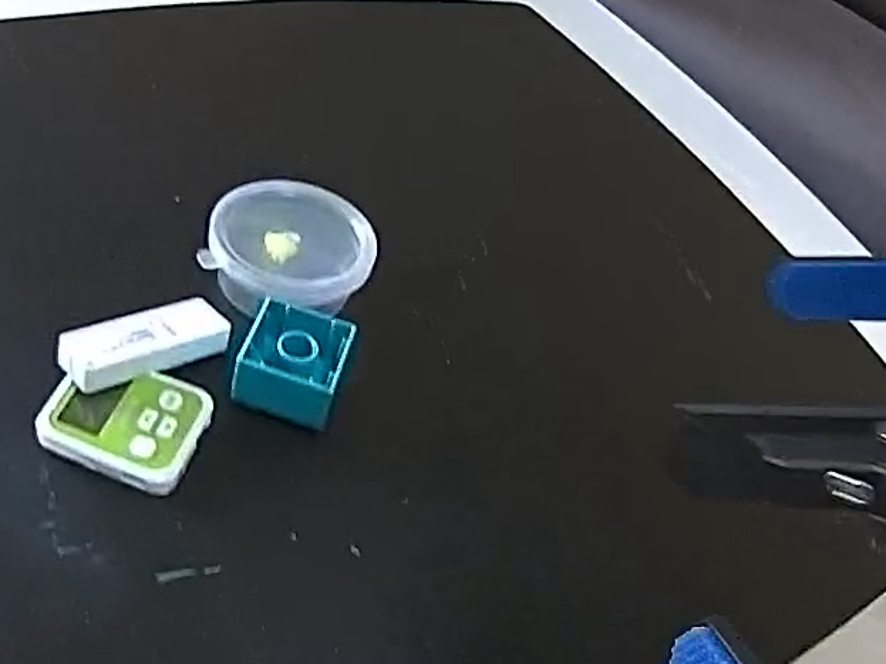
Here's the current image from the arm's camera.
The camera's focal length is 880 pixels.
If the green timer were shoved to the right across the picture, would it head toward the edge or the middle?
the middle
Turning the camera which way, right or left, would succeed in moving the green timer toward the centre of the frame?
left
